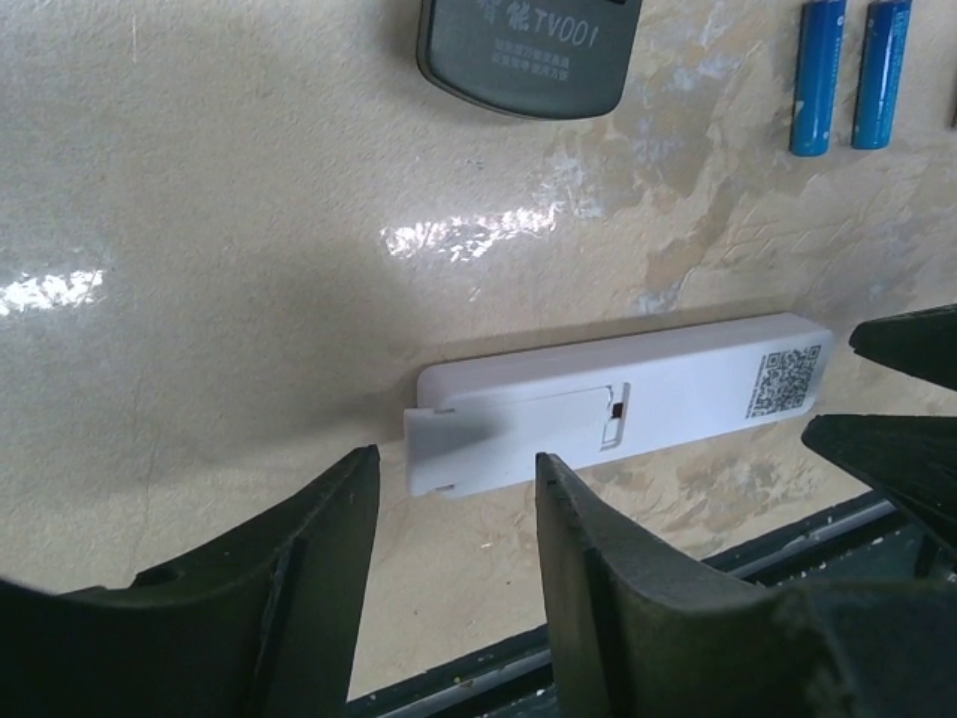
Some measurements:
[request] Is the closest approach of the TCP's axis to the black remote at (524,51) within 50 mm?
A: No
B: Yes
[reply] A
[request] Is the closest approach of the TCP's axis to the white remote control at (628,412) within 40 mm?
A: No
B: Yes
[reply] A
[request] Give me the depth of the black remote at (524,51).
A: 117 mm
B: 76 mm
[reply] A
